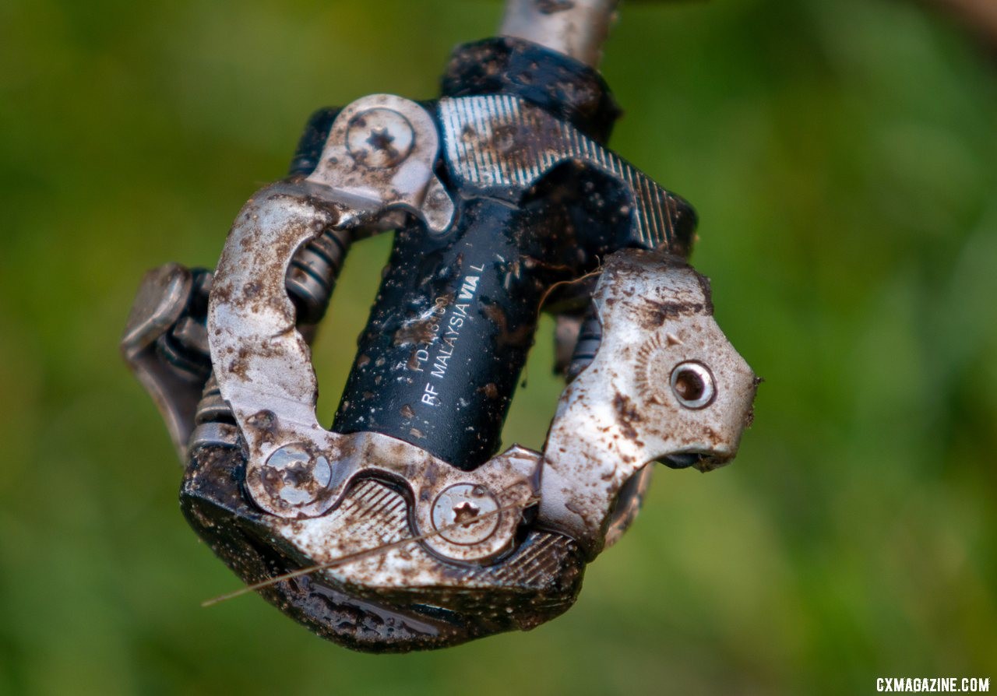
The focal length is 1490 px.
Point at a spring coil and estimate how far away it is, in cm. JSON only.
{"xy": [316, 273], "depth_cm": 18.4}
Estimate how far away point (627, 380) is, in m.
0.173
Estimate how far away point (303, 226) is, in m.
0.180
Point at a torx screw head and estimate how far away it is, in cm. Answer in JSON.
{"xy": [379, 138], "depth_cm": 18.7}
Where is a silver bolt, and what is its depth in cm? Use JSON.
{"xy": [295, 476], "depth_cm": 17.3}
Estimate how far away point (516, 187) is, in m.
0.188
